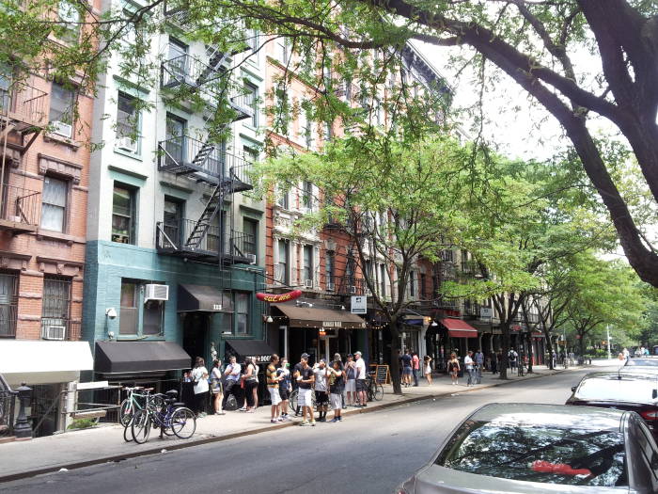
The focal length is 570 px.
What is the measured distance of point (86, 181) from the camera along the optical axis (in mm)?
17672

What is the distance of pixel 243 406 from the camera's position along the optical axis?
19.6 metres

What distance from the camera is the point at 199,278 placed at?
67.7 ft

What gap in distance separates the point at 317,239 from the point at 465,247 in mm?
7526

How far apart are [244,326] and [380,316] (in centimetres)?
1031

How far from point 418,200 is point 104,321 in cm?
1132

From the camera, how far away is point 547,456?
159 inches

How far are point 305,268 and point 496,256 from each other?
8809 millimetres

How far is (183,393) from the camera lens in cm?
1697

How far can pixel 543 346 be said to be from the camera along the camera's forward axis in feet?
221

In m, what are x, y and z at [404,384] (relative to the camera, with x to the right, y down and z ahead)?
(3.91, 7.10, 29.38)

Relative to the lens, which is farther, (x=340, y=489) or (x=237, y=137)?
(x=237, y=137)

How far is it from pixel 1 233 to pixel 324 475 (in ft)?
37.4

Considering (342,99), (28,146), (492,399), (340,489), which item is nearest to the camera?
(340,489)

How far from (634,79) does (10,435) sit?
45.8 ft

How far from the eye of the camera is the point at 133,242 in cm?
1870

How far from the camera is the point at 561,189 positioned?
34.8 ft

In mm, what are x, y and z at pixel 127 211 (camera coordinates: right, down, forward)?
(-6668, -1181, 18781)

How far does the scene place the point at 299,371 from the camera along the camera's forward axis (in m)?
16.3

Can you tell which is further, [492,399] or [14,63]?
[492,399]

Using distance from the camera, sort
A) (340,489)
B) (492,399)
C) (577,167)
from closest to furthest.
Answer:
(340,489) < (577,167) < (492,399)

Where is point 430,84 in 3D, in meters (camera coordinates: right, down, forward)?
(1.92, -3.06, 10.70)

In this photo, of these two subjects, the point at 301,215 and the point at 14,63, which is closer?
the point at 14,63
